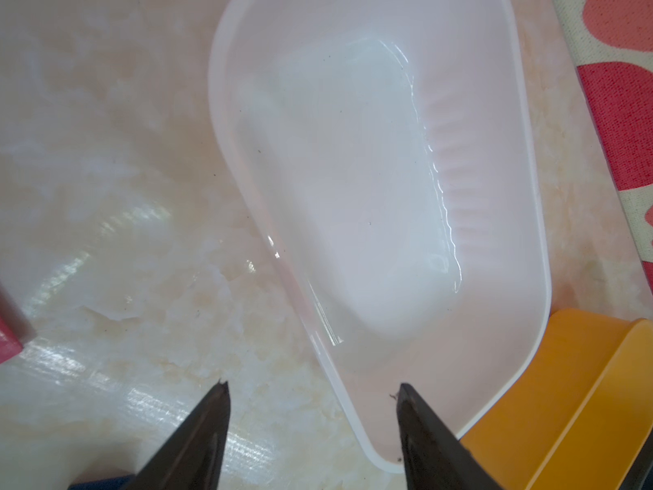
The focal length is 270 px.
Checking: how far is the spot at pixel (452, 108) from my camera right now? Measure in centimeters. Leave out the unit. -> 19.6
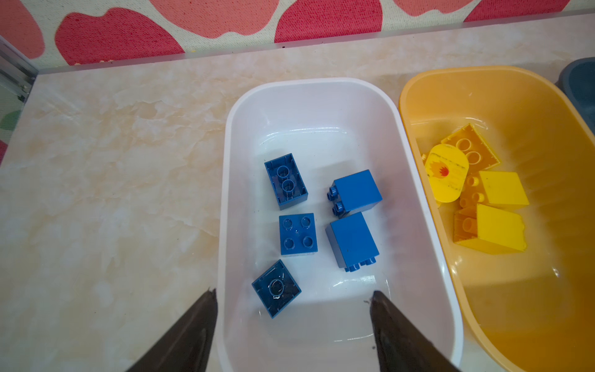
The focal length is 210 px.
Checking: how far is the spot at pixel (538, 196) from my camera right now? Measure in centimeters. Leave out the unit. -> 22.3
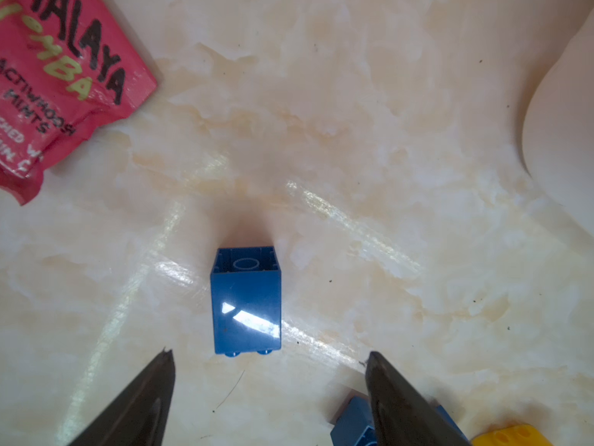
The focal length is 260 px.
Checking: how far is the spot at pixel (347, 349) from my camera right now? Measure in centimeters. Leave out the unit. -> 17.1
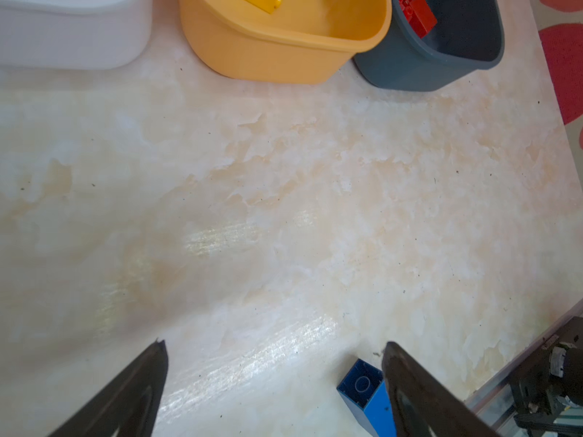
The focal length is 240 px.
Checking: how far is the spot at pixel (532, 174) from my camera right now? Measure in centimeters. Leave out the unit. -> 40.2
